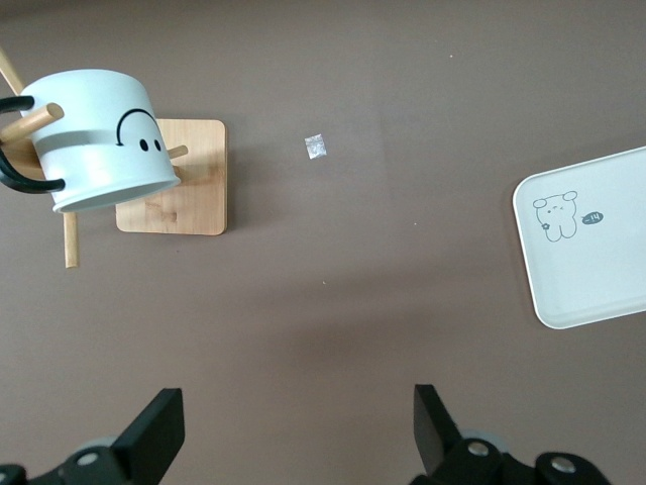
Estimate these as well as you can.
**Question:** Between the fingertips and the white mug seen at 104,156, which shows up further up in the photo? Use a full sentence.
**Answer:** The white mug seen at 104,156 is further up in the photo.

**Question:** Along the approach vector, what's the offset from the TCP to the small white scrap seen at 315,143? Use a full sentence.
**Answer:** In the gripper's forward direction, the gap from the tips to the small white scrap seen at 315,143 measures 39.4 cm.

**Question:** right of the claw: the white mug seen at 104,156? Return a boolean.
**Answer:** false

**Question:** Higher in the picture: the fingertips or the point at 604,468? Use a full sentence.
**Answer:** In the picture, the fingertips appear higher than the point at 604,468.

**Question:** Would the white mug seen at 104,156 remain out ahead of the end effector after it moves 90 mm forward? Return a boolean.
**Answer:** true

